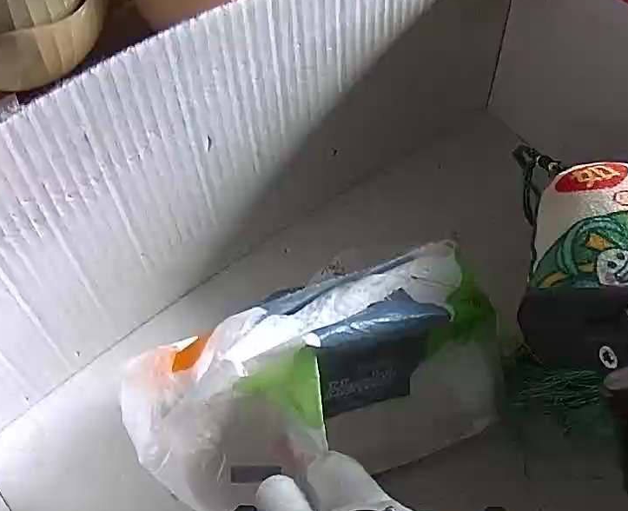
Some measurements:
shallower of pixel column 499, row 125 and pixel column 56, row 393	pixel column 56, row 393
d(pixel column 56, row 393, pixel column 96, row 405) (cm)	2
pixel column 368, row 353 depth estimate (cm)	18
